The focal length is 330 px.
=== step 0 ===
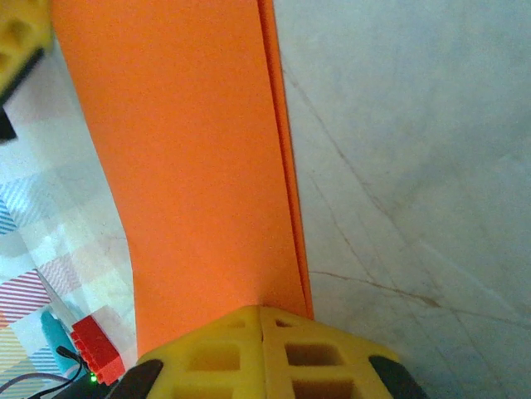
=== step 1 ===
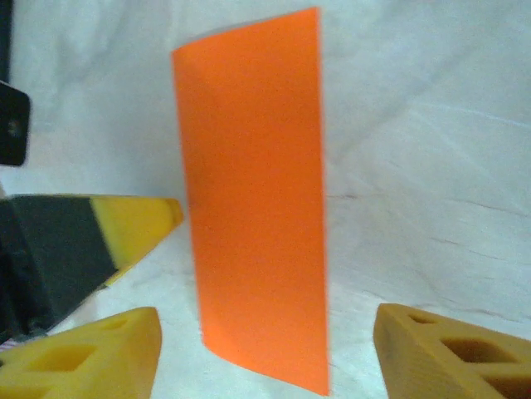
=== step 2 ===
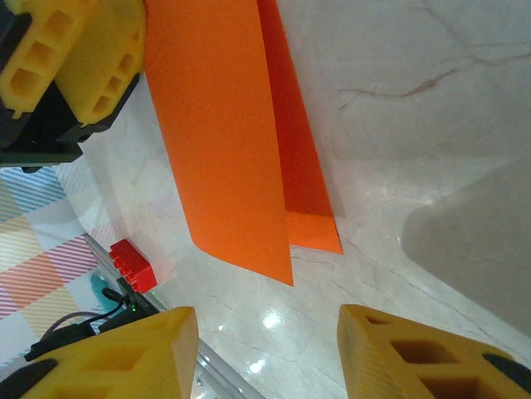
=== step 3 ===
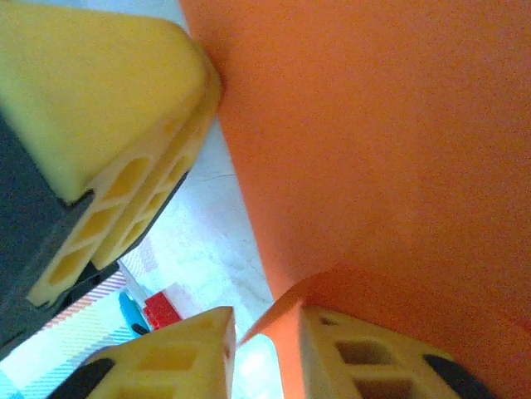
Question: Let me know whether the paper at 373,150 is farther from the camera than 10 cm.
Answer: no

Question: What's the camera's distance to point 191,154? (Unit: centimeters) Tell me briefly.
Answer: 9.5 cm or so.

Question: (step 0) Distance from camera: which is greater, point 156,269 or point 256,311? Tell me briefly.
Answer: Point 156,269, by depth.

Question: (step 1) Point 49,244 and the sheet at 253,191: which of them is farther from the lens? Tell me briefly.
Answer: The sheet at 253,191 sits farther back.

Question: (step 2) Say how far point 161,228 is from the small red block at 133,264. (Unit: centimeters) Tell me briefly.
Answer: Best guess: 11.0 cm.

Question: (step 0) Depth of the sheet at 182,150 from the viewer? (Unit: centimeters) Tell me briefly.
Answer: It's roughly 7.8 cm from the lens.

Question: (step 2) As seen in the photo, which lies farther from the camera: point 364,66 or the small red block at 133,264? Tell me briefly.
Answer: The small red block at 133,264.

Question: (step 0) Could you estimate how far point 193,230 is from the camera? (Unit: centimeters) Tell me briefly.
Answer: Approximately 9.1 cm.

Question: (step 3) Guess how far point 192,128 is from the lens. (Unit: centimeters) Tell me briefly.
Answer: It's about 8.0 cm away.

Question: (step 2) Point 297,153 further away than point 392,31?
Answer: yes

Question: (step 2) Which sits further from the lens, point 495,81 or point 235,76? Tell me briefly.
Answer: Point 235,76, it's more distant.

